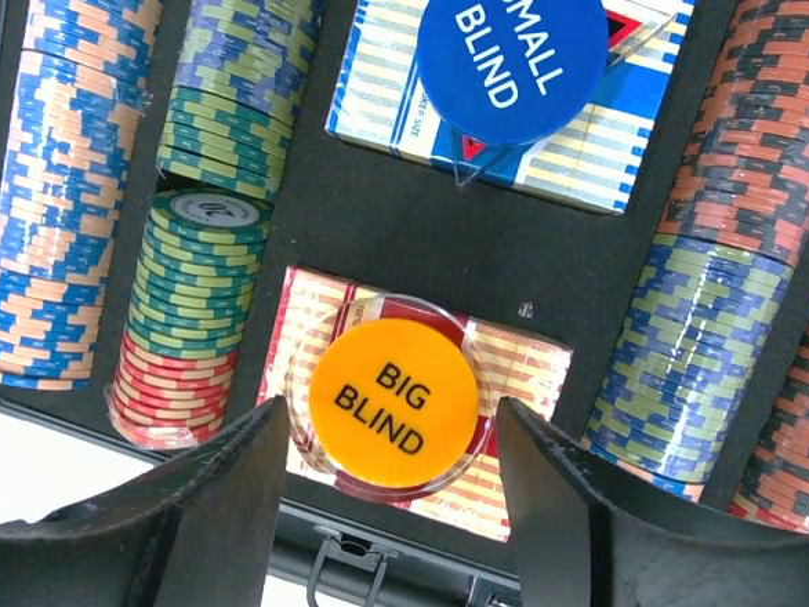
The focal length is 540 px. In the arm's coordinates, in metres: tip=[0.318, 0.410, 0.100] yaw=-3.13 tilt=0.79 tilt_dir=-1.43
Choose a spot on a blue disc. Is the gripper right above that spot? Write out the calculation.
Blue disc: at (510, 69)
Going straight down, the gripper lands at: (396, 405)
Gap right in the picture ~ 0.030 m
Gap up in the picture ~ 0.090 m
Picture right, in the arm's axes = (cos(yaw), sin(yaw)) = (cos(-3.13), sin(-3.13)) = (-1.000, -0.012)
Picture up, in the arm's axes = (-sin(yaw), cos(yaw)) = (0.012, -1.000)
Move = gap right * picture right + gap up * picture up = 0.030 * (-1.000, -0.012) + 0.090 * (0.012, -1.000) = (-0.029, -0.090) m
Goal = tip + move = (0.318, 0.410) + (-0.029, -0.090) = (0.289, 0.320) m
Distance to move = sqrt((-0.029)**2 + (-0.090)**2) = 0.095 m
Lined up (within 0.02 m)? 0.095 >= 0.02, so no
